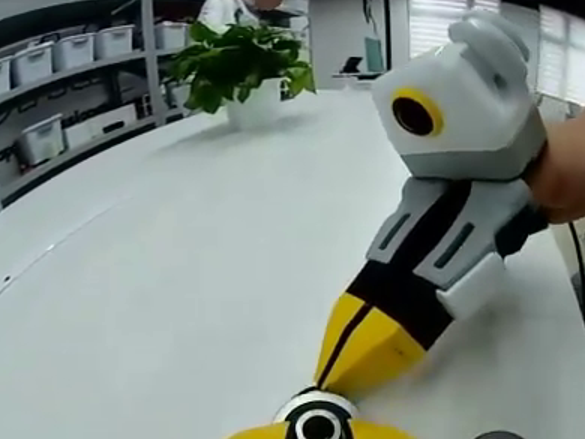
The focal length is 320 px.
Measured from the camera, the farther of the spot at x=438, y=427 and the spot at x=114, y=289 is the spot at x=114, y=289.
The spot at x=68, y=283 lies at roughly 26.3 cm from the camera.
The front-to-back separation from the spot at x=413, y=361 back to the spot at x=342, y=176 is 29.7 cm.
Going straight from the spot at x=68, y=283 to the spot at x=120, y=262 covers 6.5 cm.
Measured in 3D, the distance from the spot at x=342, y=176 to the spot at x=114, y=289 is 30.4 cm.
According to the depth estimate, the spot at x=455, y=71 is 11.0 cm from the camera.
